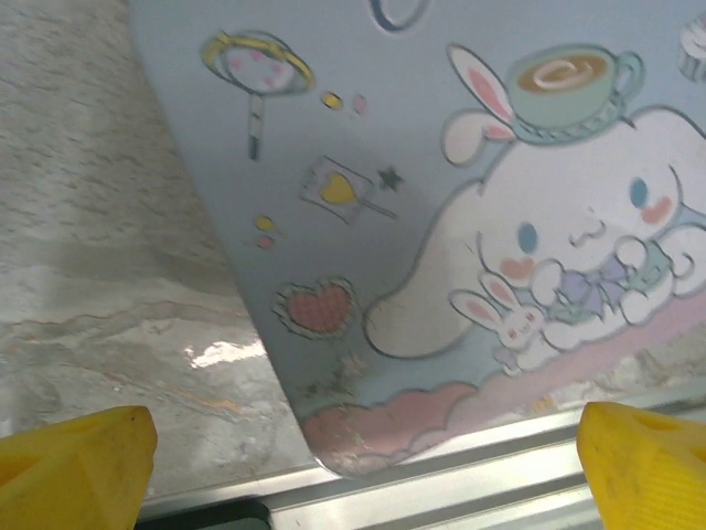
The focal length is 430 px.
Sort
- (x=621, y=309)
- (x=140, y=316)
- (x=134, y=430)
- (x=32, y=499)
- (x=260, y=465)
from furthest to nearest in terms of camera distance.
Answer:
(x=260, y=465) → (x=140, y=316) → (x=621, y=309) → (x=134, y=430) → (x=32, y=499)

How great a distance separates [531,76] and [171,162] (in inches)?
4.87

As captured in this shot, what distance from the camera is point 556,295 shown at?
0.382ft

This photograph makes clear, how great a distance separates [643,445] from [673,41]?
0.099 metres

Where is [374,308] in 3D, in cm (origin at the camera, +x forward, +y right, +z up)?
(10.6, 0.4, -1.1)

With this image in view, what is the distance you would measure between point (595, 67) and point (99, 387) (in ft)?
0.647

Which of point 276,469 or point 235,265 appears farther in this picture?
point 276,469

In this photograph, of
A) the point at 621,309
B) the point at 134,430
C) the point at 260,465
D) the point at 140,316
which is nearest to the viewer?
the point at 134,430

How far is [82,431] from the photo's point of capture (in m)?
0.078

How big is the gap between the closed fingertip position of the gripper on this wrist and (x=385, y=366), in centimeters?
2.0

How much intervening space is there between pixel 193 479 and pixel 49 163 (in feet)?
0.450

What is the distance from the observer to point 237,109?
0.297 ft

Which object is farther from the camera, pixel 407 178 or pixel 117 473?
pixel 407 178

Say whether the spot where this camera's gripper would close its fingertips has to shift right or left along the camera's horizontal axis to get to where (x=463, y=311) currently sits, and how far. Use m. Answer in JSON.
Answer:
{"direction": "right", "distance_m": 0.026}

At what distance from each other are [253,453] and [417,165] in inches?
5.85

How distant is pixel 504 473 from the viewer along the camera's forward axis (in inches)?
8.52

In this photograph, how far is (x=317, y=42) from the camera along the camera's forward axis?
91 millimetres

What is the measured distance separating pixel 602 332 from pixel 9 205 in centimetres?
19.8

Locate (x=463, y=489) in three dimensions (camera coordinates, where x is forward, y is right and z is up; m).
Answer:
(0.214, 0.053, -0.112)

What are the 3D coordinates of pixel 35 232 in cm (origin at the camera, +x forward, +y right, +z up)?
(15.4, -11.6, 1.2)

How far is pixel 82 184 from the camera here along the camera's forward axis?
15.4 cm

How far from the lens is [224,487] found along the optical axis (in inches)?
7.40

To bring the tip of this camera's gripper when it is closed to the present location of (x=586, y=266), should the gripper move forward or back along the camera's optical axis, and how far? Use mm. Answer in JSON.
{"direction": "forward", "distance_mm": 24}

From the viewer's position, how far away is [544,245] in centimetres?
11.3

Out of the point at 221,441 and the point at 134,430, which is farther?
the point at 221,441

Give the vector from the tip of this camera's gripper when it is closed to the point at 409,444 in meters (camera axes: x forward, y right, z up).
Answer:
(0.022, 0.012, -0.013)

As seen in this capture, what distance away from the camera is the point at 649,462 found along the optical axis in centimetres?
7.2
